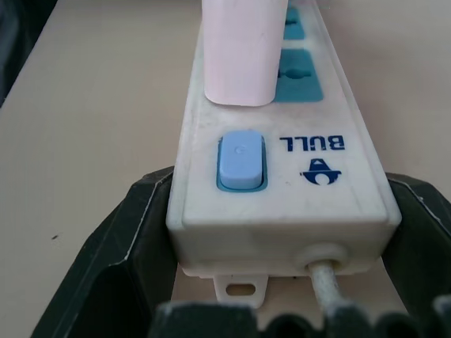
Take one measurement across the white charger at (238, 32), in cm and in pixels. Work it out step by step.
Physical span ≈ 2.2 cm
Opposite edges: (203, 32), (283, 32)
Span in pixels = 283 − 203 = 80 px
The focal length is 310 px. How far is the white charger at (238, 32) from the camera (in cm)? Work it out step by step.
Depth = focal length × physical span ÷ span in pixels = 310 × 2.2 ÷ 80 = 8.5 cm
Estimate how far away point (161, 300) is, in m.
0.07
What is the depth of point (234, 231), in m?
0.07
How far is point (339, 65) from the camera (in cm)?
11.3
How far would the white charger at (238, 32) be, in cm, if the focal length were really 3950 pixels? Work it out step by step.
Depth = focal length × physical span ÷ span in pixels = 3950 × 2.2 ÷ 80 = 108.6 cm
